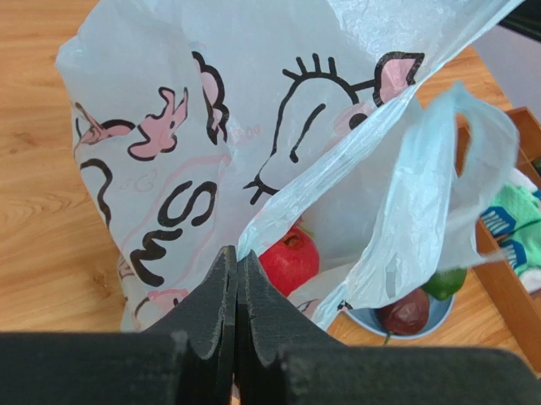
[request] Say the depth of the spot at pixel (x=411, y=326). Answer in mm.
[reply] 464mm
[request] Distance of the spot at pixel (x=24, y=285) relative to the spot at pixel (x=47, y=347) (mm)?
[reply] 411mm
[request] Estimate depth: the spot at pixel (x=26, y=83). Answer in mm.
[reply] 462mm
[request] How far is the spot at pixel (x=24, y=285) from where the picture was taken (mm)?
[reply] 377mm
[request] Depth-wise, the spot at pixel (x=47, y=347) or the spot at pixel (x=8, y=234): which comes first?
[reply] the spot at pixel (x=47, y=347)
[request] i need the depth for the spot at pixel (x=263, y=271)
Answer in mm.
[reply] 123mm
